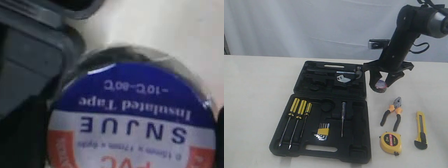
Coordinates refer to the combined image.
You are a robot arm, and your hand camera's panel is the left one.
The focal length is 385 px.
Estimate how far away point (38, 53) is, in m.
0.21
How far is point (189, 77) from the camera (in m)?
0.12
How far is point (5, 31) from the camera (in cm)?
20.5
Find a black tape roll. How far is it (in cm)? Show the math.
Pixel: (132, 132)
Edges: (47, 141), (216, 141)
Span in pixels = 216 − 47 = 169 px
Physical span ≈ 5.0 cm
Depth = focal length × physical span ÷ span in pixels = 385 × 5.0 ÷ 169 = 11.4 cm
